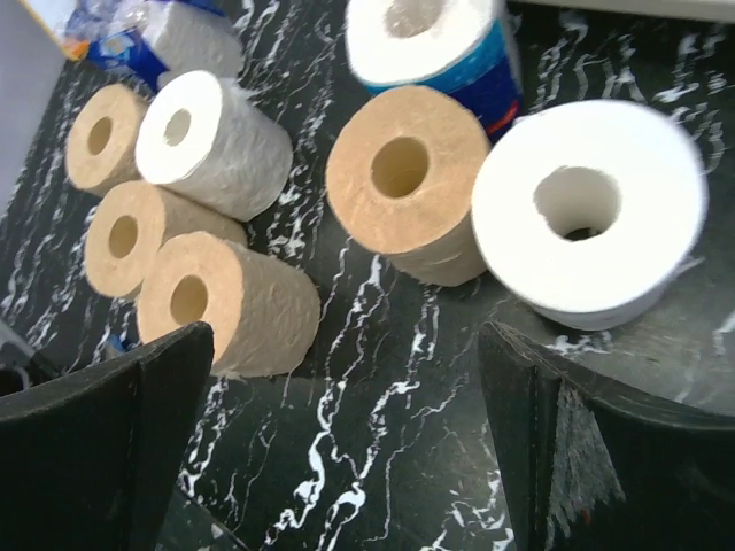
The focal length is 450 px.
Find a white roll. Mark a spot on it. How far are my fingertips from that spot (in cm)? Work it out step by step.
Where the fingertips would meet: at (343, 330), depth ≈ 14.9 cm
White roll: at (605, 167), depth ≈ 21.9 cm
Ahead = object depth - fingertip depth = 21.9 - 14.9 = 7.0 cm
Right of the fingertips ≈ 12.4 cm
Down from the fingertips ≈ -7.2 cm
Straight-line distance = sqrt(ahead^2 + right^2 + down^2) = sqrt(7.0^2 + 12.4^2 + (-7.2)^2) = 16.0 cm
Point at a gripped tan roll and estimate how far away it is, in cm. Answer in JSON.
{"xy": [407, 157], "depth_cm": 30.2}
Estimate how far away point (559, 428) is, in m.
0.09
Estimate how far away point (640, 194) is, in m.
0.21
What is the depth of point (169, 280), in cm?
36.3
